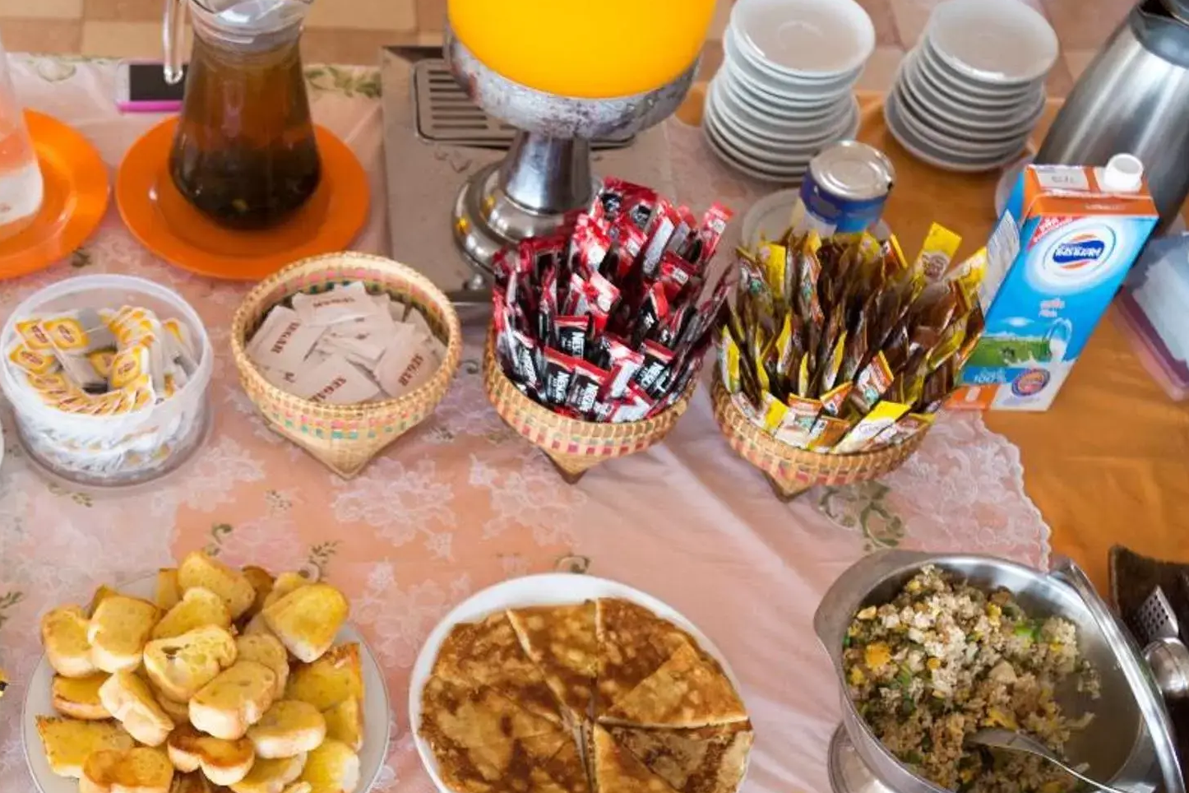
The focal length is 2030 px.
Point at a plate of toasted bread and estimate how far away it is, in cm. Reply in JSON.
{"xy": [205, 715], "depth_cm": 131.4}
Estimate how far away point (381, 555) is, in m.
1.533
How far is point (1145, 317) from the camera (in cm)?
170.7
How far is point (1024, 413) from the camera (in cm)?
166.3
